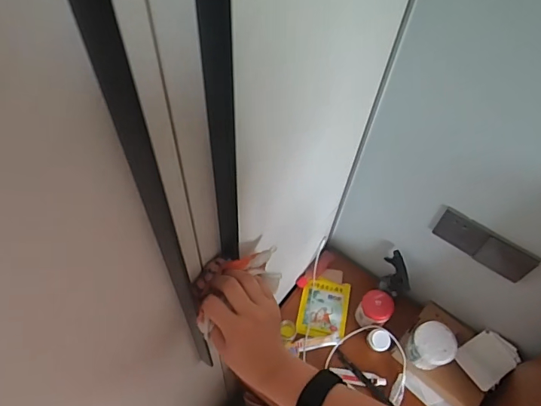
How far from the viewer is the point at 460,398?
34.44 inches

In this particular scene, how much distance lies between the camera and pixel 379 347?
906 millimetres

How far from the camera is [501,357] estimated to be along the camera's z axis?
0.893m

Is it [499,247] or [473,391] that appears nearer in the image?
[499,247]

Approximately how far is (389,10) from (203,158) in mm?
363

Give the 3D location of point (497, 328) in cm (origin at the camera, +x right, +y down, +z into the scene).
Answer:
(47.8, 26.4, 89.0)

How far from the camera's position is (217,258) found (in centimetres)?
48.2

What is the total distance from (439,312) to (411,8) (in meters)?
0.672

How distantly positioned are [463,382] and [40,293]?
0.831 meters

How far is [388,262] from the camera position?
3.179 feet

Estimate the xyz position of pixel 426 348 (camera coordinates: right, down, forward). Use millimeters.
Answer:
(317, 294, 858)

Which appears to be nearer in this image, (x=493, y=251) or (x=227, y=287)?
(x=227, y=287)

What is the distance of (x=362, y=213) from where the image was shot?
91.5 centimetres

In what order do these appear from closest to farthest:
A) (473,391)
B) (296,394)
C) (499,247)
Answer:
(296,394) < (499,247) < (473,391)

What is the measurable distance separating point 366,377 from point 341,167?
1.535 feet

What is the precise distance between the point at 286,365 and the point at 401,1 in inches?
18.26

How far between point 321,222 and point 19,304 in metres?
0.673

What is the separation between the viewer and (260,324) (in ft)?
1.505

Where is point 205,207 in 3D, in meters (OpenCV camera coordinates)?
(-0.062, 0.004, 0.401)

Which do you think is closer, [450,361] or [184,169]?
[184,169]

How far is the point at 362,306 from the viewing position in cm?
94.6

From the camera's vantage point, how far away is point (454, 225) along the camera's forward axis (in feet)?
2.513

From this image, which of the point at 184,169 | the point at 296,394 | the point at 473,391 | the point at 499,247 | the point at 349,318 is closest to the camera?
the point at 184,169
